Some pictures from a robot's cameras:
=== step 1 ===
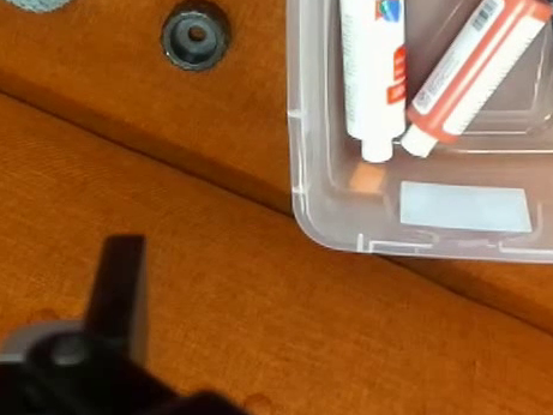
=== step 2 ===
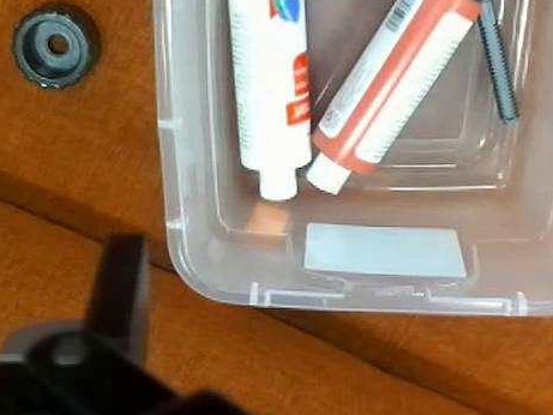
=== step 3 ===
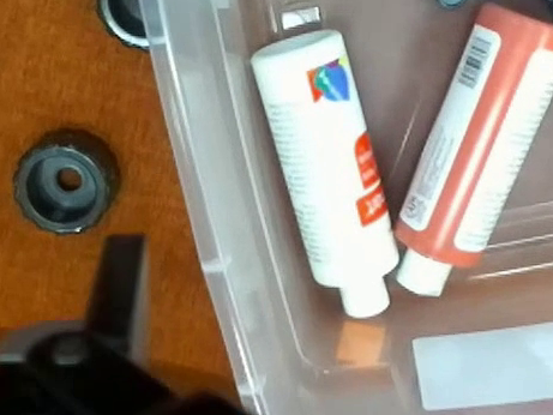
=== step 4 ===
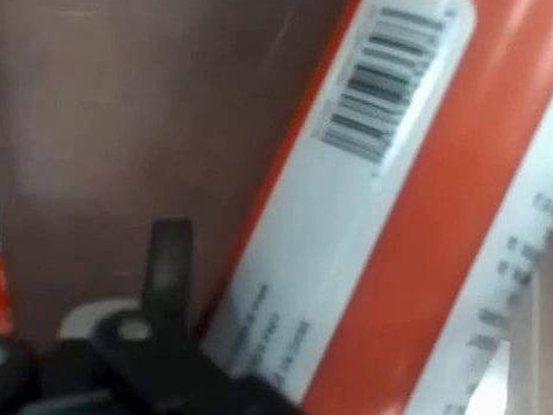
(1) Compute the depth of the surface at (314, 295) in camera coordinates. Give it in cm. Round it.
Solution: Approx. 14cm
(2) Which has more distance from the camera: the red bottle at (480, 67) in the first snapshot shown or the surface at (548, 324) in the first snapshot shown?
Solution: The surface at (548, 324) in the first snapshot shown
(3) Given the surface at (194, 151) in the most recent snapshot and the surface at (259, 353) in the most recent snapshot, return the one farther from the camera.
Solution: The surface at (194, 151) in the most recent snapshot
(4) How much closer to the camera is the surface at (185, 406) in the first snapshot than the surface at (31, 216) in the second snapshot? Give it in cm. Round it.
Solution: 60cm
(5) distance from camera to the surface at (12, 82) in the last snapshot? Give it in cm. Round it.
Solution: Approx. 17cm
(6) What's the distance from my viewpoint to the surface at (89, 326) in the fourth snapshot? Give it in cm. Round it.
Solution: Approx. 17cm
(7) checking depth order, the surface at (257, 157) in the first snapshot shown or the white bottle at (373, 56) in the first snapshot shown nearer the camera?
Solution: The white bottle at (373, 56) in the first snapshot shown
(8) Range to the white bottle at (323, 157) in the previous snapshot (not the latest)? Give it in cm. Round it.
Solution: Approx. 49cm
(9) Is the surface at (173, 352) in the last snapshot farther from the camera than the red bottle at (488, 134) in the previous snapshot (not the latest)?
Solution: No
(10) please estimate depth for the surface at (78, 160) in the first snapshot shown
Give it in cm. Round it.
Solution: Approx. 80cm
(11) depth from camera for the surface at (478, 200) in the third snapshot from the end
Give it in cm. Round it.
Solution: Approx. 67cm
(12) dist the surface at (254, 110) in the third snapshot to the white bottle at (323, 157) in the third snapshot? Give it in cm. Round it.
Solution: Approx. 5cm
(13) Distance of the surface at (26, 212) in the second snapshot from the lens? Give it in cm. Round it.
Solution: Approx. 70cm
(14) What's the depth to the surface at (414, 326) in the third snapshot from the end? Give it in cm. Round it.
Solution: Approx. 73cm
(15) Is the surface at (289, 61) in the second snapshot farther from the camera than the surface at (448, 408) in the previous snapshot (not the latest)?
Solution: Yes
